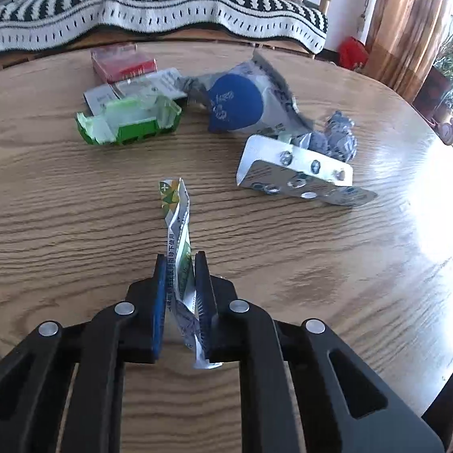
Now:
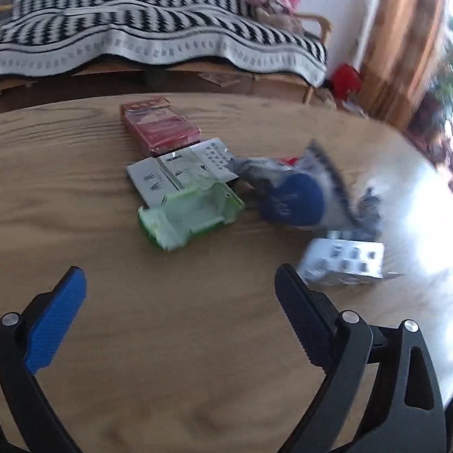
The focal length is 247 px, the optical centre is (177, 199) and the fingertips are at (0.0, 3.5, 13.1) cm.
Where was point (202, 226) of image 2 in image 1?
[132, 123]
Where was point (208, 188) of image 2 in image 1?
[152, 103]
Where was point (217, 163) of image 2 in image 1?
[169, 86]
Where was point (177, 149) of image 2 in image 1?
[132, 76]
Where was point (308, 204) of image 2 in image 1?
[243, 103]
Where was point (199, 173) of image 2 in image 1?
[148, 93]
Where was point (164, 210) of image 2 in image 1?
[106, 118]
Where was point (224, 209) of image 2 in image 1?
[167, 116]
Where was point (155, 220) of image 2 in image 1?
[90, 120]
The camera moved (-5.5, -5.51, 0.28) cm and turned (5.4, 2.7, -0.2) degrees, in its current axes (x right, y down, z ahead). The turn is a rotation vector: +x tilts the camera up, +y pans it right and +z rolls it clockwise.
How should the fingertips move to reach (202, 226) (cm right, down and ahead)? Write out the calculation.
Match in image 1: (132, 123)
Lens distortion: small
Corrected for the turn = (132, 123) rotated by (-5.4, -2.7, 0.2) degrees = (121, 147)
Disparity in x = 121 - 202 = -81 px
Pixels from centre = 121 - 177 = -56 px
Depth = (focal length × move right - pixels from centre × move ahead) / disparity = (247 × (-5.5) - (-56) × 0.28) / (-81) = (-1358.5 - (-15.68)) / (-81) = -1342.82 / (-81) = 16.6 cm
Right of the camera = (x - centre x) × depth / focal length = (202 - 177) × 16.6 / 247 = 1.7 cm
Down from the camera = (y - centre y) × depth / focal length = (226 - 199) × 16.6 / 247 = 1.8 cm
From the fingertips = (right, down, depth) - fingertips = (1.7, 1.8, 16.6) - (0.0, 3.5, 13.1) = (1.7, -1.7, 3.5) cm
Between the fingers? no
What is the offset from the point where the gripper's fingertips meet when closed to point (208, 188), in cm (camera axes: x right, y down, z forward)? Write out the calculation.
Match in image 1: (152, 103)
Lens distortion: small
Corrected for the turn = (152, 103) rotated by (-5.4, -2.7, 0.2) degrees = (141, 128)
Disparity in x = 141 - 208 = -67 px
Pixels from centre = 141 - 177 = -36 px
Depth = (focal length × move right - pixels from centre × move ahead) / disparity = (247 × (-5.5) - (-36) × 0.28) / (-67) = (-1358.5 - (-10.08)) / (-67) = -1348.42 / (-67) = 20.1 cm
Right of the camera = (x - centre x) × depth / focal length = (208 - 177) × 20.1 / 247 = 2.5 cm
Down from the camera = (y - centre y) × depth / focal length = (188 - 199) × 20.1 / 247 = -0.9 cm
From the fingertips = (right, down, depth) - fingertips = (2.5, -0.9, 20.1) - (0.0, 3.5, 13.1) = (2.5, -4.4, 7.0) cm
Between the fingers? no
